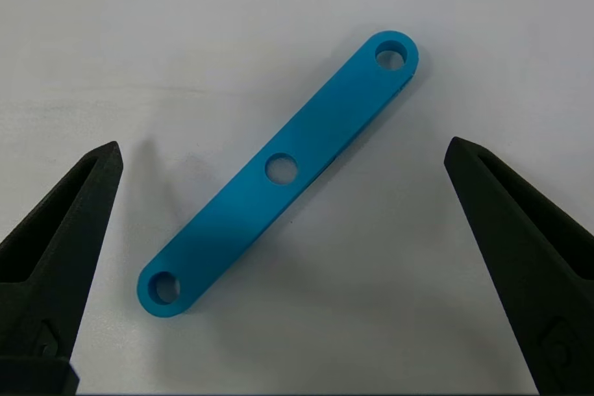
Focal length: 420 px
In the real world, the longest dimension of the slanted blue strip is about 0.12 metres.
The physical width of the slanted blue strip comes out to 0.02 metres.
